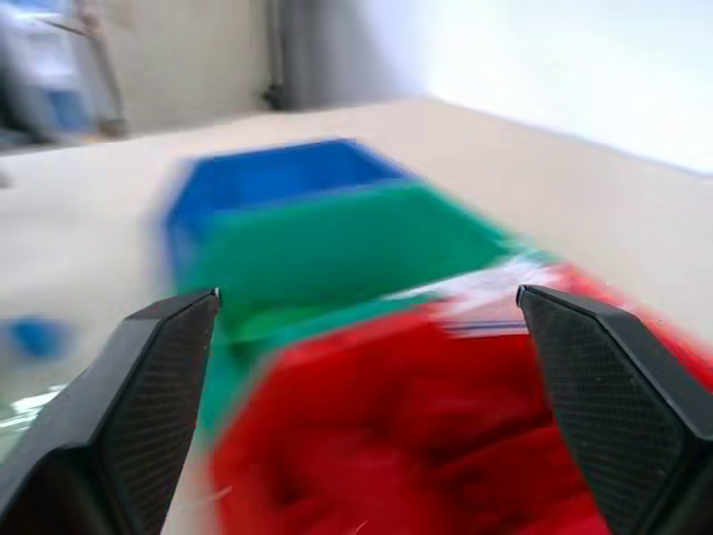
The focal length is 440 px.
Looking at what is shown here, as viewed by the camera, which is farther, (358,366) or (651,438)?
(358,366)

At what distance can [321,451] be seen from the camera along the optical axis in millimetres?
160

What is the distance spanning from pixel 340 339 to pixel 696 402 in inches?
4.72

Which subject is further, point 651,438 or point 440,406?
point 440,406

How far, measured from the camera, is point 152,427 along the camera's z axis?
0.07 m

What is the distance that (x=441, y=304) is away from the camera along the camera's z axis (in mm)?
183

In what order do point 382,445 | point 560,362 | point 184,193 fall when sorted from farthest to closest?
point 184,193
point 382,445
point 560,362

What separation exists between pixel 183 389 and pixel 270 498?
9.6cm

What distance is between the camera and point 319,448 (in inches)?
6.33

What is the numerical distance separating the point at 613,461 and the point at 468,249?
189mm

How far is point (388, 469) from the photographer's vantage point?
14.2cm

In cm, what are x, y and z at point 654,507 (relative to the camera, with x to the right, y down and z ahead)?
(4.2, 3.4, 6.1)

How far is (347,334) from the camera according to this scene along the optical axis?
168 mm

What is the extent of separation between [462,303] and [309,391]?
73 mm

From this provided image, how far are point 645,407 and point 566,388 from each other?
2.0cm

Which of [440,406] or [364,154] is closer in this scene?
[440,406]

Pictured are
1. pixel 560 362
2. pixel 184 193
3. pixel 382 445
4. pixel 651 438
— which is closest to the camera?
pixel 651 438

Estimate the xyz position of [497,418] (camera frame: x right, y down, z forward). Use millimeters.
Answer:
(60, 63, 180)

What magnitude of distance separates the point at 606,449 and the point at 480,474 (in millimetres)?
102

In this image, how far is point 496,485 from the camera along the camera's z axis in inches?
6.16

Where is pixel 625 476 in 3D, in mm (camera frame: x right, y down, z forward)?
(42, 32, 66)

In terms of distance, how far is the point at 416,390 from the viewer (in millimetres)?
182

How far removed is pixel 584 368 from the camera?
0.08 m
